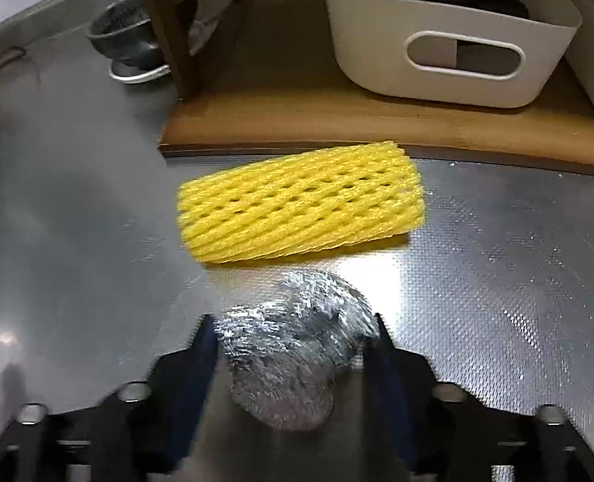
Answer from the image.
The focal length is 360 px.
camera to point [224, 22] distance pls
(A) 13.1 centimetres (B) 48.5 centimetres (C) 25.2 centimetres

(C)

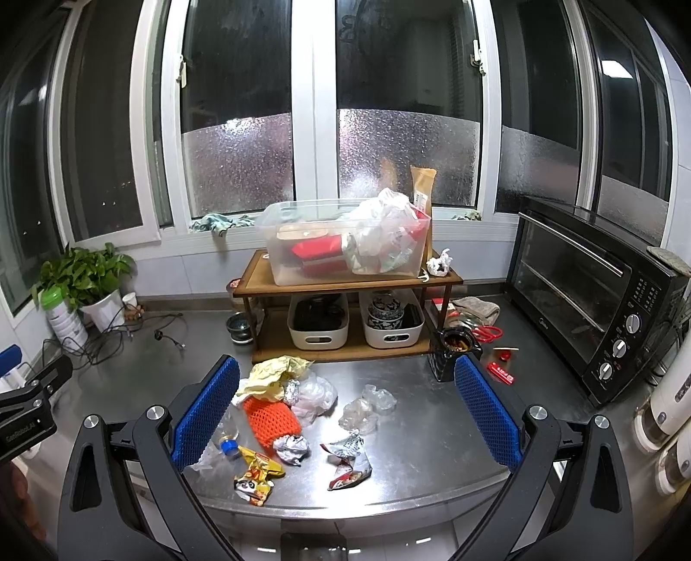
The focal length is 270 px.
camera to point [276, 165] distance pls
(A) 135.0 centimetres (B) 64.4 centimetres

(B)

